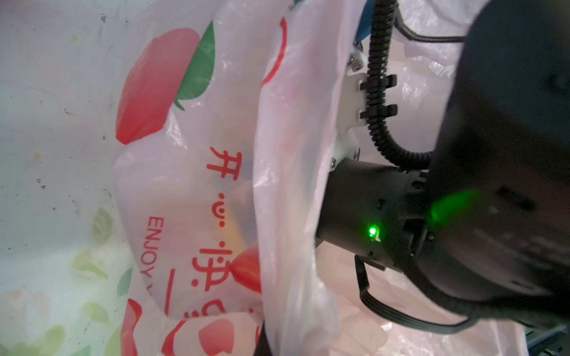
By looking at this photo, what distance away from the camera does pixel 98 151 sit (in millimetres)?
194

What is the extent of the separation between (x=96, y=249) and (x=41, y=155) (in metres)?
0.09

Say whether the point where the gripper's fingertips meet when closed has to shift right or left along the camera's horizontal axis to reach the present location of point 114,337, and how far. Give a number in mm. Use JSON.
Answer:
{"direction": "left", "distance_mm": 149}

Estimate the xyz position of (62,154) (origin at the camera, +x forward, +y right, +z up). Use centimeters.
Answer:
(18.5, -20.0, 3.6)

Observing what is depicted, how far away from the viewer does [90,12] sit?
0.21 meters

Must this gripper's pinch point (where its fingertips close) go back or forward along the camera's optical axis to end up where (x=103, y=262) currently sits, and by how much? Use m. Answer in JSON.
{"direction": "forward", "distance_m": 0.091}

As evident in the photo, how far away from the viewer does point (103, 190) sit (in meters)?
0.19

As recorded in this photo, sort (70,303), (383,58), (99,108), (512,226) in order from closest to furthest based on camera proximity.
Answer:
(512,226)
(383,58)
(70,303)
(99,108)

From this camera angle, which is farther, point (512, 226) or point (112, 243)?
point (112, 243)

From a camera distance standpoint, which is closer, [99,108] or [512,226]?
[512,226]

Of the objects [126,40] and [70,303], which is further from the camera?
[126,40]

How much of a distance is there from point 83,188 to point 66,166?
0.077 ft

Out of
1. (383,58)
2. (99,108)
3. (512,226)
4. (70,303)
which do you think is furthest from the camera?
(99,108)

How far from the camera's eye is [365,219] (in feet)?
0.34

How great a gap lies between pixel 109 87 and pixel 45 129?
2.55 inches

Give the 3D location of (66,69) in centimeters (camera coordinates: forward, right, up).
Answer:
(19.4, -20.6, 11.4)

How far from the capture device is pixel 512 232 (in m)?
0.05

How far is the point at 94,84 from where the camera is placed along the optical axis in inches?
7.88

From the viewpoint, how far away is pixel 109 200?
0.19m

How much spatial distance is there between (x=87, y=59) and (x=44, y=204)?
5.43 inches

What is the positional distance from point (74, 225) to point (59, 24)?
18.6 centimetres

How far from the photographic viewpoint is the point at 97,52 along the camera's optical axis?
204 mm

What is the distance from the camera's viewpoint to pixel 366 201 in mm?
106

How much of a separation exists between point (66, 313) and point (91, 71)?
0.21 m

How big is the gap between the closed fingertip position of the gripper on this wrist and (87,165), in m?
0.22

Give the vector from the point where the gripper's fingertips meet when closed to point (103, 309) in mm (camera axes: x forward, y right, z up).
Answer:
(87, -158, -48)

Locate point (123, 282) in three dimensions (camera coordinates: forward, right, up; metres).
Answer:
(0.188, -0.146, -0.078)
